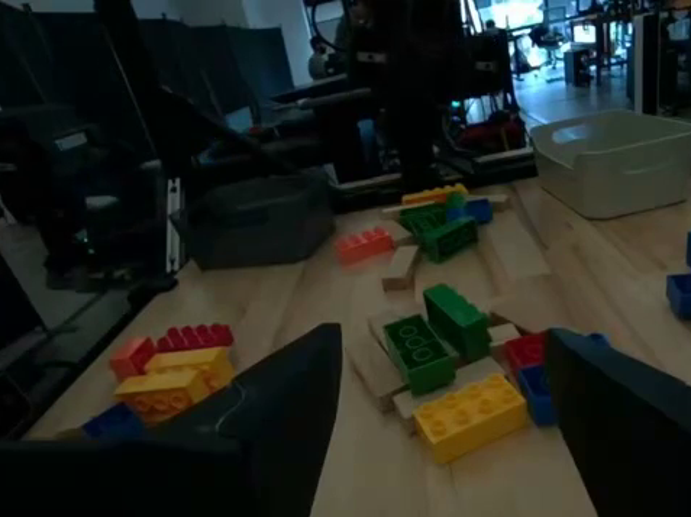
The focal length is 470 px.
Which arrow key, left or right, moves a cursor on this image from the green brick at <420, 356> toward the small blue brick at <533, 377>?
Right

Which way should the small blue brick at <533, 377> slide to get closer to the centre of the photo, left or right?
Left

